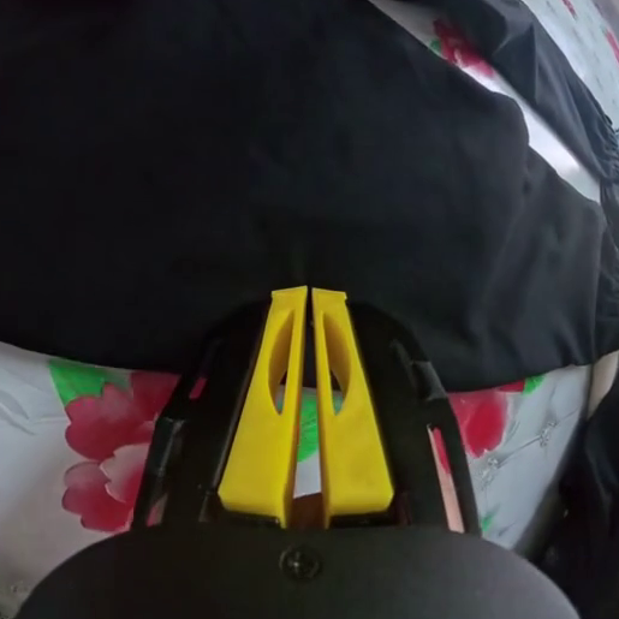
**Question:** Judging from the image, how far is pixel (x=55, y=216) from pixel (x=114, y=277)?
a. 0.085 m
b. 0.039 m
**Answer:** b

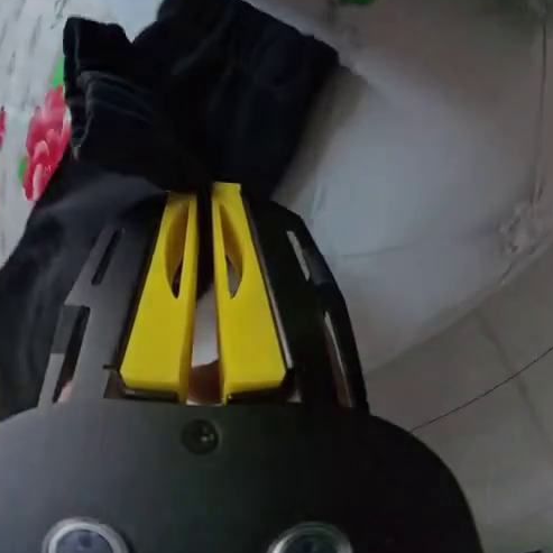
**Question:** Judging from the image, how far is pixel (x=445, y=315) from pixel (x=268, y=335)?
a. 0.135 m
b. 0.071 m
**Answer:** a

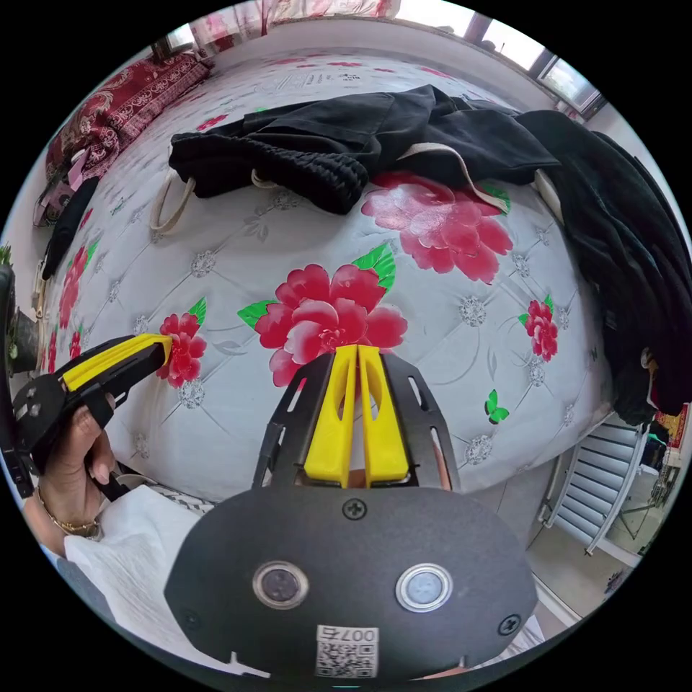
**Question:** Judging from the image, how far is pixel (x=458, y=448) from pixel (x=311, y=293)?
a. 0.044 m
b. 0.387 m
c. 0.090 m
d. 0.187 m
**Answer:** d

